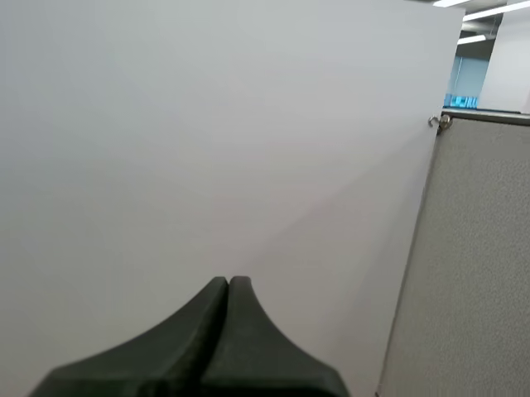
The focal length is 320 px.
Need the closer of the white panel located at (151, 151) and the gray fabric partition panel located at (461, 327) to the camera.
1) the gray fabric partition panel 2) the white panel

2) the white panel

